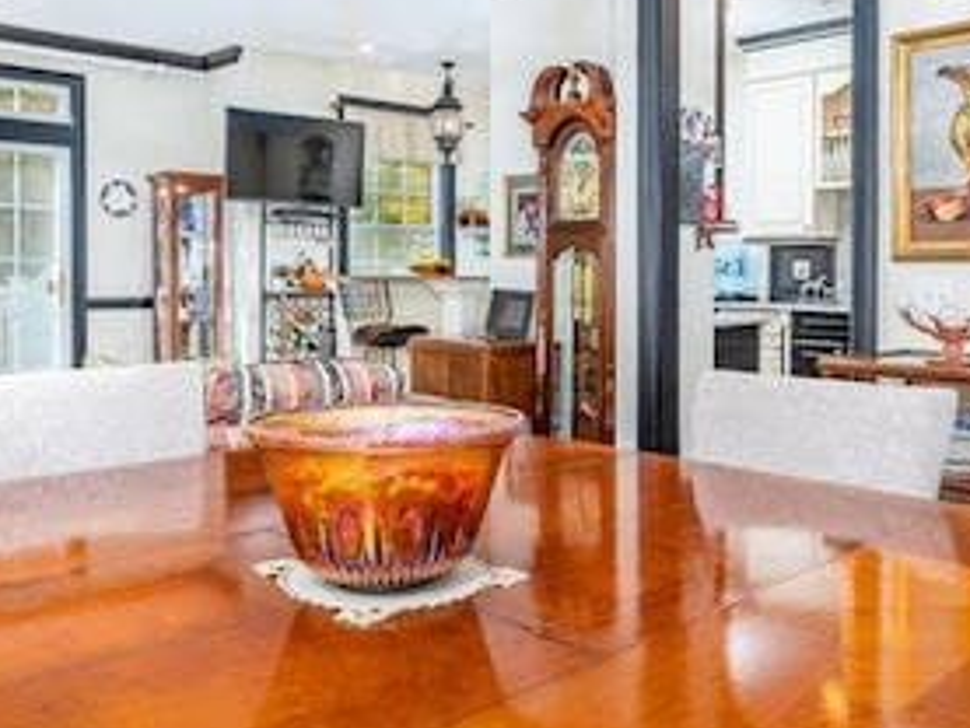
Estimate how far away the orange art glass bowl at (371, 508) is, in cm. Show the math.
Opposite edges: (248, 428), (526, 428)
True size ≈ 27.2 cm
Size in pixels = 526 - 248 = 278 px
Focal length ≈ 1010 px
Distance from the camera = focal length * true size / size in pixels = 1010 * 27.2 / 278 = 98.8 cm
